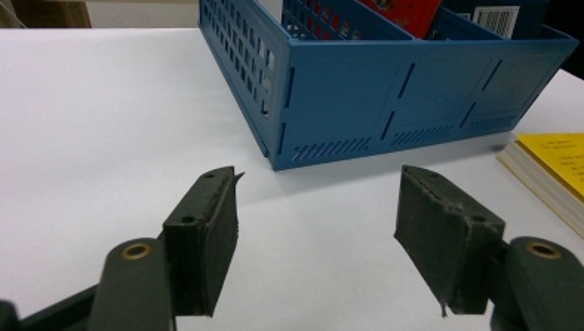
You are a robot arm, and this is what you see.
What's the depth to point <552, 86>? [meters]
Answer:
0.418 meters.
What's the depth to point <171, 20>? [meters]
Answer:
2.039 meters.
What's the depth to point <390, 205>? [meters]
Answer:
0.215 meters.
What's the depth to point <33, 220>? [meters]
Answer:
0.167 meters.
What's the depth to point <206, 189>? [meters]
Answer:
0.085 meters.
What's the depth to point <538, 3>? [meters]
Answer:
0.277 meters.
